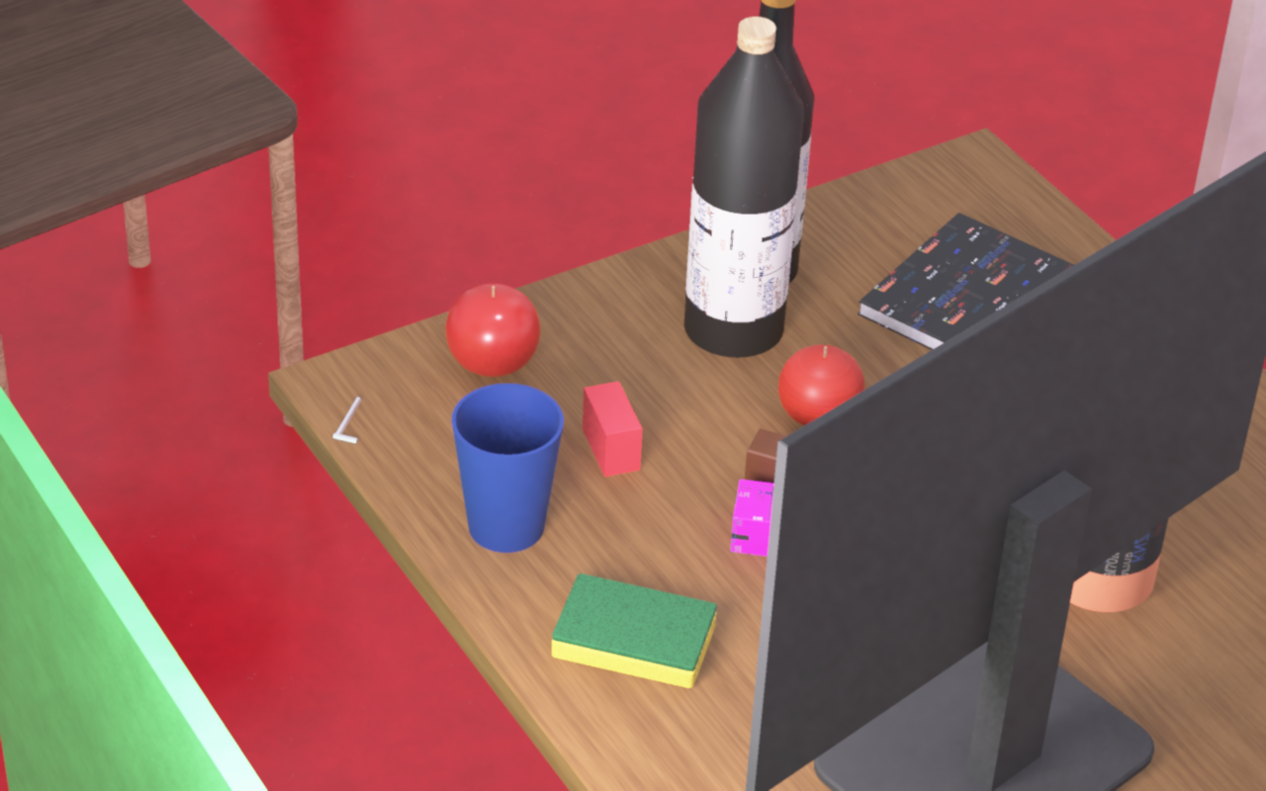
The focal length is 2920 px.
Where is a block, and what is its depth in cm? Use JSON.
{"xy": [611, 428], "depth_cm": 237.0}
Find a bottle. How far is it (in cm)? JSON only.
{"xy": [744, 200], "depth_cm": 240.6}
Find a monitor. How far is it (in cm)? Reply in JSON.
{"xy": [1004, 515], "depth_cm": 197.9}
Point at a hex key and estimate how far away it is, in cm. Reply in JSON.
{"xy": [345, 423], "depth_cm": 242.7}
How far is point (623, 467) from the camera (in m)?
2.394
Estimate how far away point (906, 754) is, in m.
2.162
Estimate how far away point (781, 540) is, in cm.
178.8
